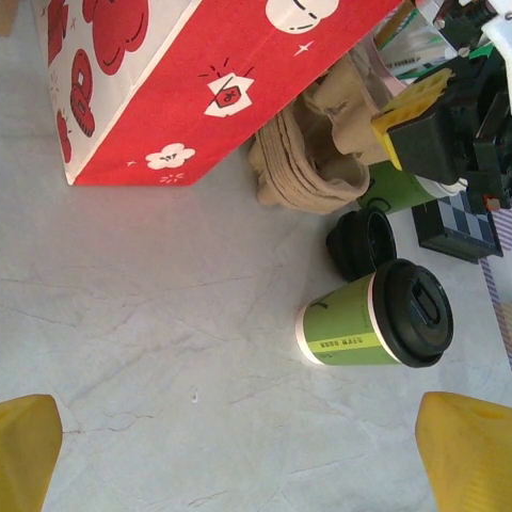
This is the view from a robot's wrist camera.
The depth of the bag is 21.5cm.
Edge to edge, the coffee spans 7.8cm.
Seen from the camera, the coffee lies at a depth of 31.6cm.
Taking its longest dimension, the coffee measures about 13.1cm.
